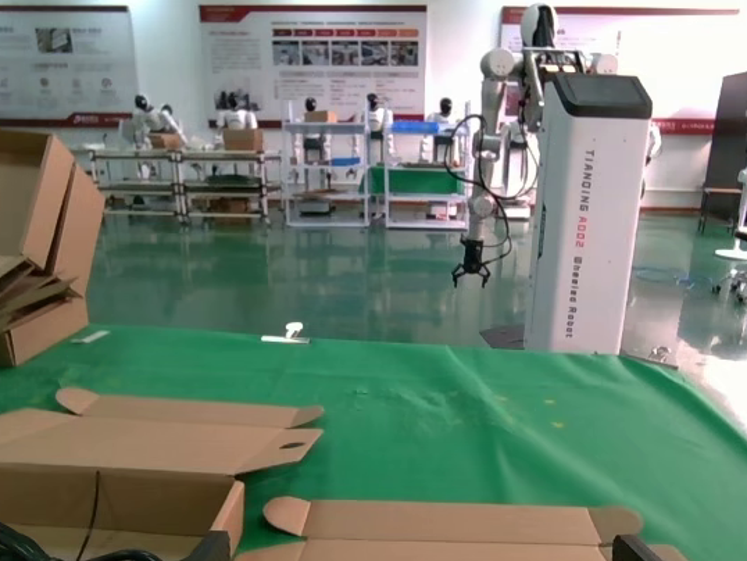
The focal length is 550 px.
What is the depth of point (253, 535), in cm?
42.9
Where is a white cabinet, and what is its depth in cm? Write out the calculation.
Pixel: (589, 213)
Edge pixels: (536, 209), (638, 217)
Span in the image = sqrt((638 - 536)**2 + (217 - 209)**2) = 102 px
Physical span ~ 29.4 cm
Distance from the camera = focal length * physical span / span in the image = 550 * 29.4 / 102 = 158.5 cm
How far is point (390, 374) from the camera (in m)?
0.731
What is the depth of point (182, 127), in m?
5.884
